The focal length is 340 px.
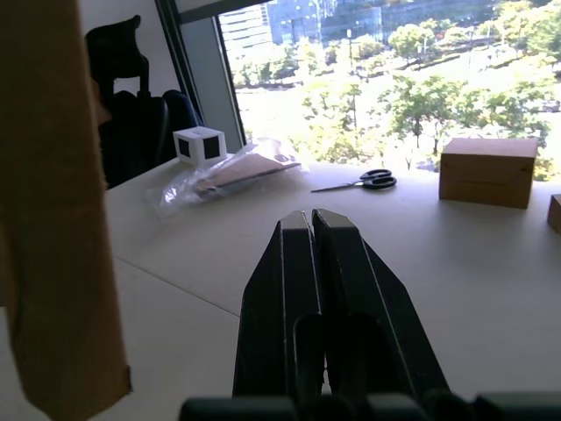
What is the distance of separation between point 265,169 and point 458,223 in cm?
33.1

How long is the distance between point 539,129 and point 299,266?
1201 millimetres

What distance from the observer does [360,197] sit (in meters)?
0.523

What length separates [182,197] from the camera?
604 millimetres

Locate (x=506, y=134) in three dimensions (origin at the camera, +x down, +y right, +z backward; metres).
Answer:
(-0.227, 0.697, -1.047)

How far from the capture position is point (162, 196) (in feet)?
1.988

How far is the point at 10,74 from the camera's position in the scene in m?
0.066

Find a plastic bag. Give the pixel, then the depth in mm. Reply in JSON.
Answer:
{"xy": [228, 174], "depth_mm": 622}

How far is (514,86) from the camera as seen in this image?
1.003 metres

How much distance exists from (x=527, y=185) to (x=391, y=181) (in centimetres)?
18.2

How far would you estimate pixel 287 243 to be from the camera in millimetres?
76

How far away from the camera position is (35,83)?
0.221 ft

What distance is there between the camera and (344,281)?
0.215 ft

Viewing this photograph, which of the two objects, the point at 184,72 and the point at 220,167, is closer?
the point at 220,167

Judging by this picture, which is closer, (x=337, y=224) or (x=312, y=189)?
(x=337, y=224)

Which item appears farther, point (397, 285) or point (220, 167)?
point (220, 167)

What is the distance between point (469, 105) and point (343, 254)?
124.6 centimetres

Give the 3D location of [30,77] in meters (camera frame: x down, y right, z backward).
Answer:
(-0.026, -0.050, -0.067)
